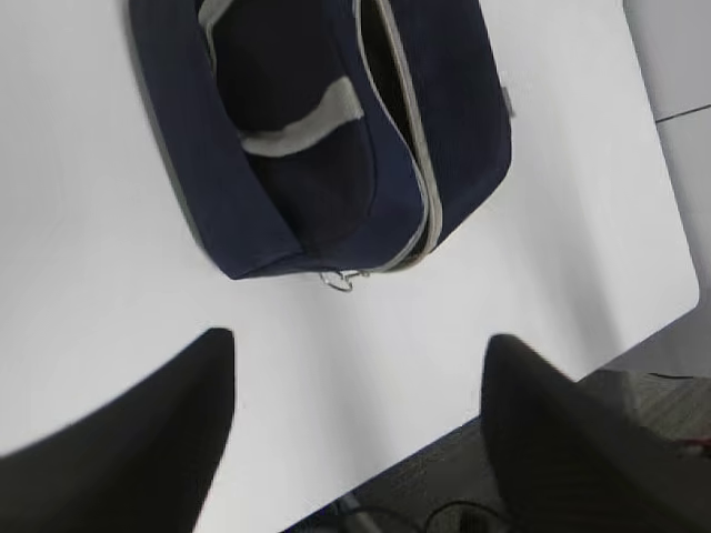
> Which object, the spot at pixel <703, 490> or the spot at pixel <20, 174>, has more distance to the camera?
The spot at pixel <20, 174>.
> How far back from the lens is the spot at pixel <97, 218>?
0.382 m.
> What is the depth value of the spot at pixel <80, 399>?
0.361 m.
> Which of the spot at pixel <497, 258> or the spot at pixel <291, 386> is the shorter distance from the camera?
The spot at pixel <291, 386>.
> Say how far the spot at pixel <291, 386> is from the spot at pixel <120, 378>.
0.128 m.
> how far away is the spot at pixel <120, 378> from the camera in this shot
0.375 m.
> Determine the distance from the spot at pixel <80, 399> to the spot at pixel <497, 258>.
0.405 m.
